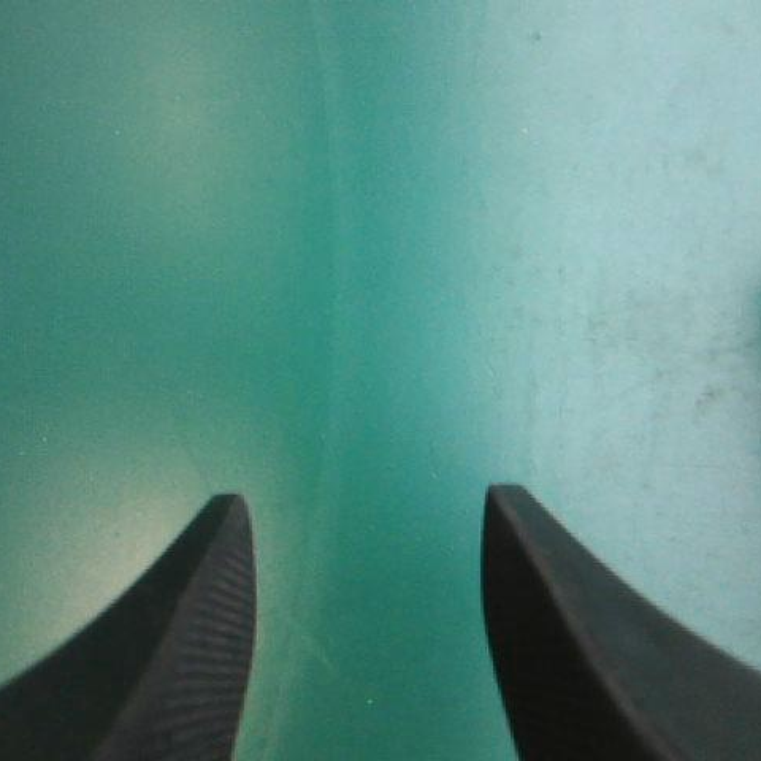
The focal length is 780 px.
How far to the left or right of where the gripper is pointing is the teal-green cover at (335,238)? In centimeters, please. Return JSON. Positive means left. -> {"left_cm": 0.8}
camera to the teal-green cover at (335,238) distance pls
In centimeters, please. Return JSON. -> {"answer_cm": 28.8}
